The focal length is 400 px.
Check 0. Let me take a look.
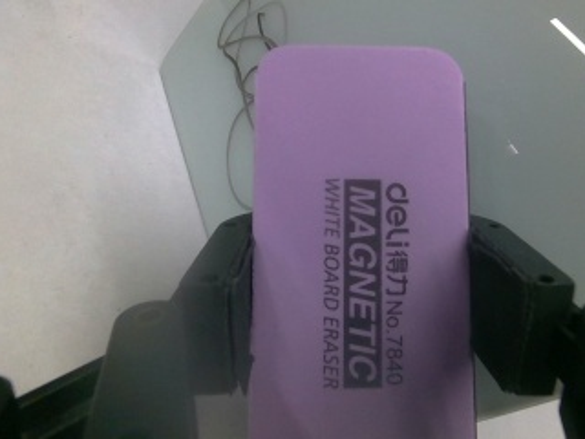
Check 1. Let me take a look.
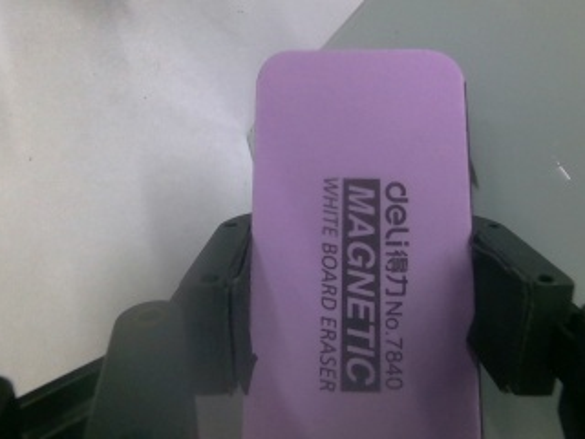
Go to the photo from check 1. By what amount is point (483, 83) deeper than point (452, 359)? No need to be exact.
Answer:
0.04 meters
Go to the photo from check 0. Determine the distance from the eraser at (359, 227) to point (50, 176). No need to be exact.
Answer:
0.15 meters
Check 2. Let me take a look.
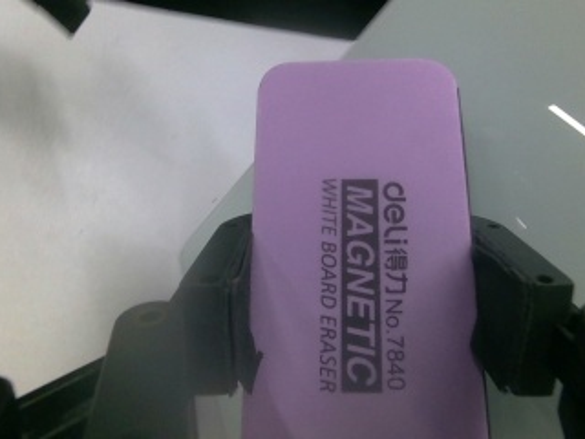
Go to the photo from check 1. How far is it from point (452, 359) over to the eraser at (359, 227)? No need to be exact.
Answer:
0.03 meters
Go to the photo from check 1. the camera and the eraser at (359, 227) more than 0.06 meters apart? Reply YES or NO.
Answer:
YES
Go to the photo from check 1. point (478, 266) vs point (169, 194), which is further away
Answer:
point (169, 194)
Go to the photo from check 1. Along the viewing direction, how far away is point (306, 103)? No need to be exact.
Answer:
0.08 meters
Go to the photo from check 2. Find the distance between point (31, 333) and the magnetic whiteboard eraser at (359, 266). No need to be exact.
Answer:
0.15 meters
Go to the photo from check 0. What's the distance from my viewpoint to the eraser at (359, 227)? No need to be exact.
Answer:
0.08 meters
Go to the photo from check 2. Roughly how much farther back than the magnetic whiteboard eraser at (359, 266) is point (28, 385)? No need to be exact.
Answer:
0.08 meters
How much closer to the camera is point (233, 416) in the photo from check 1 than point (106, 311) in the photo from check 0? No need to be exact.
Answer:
0.04 meters
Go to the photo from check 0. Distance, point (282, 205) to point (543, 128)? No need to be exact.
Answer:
0.07 meters
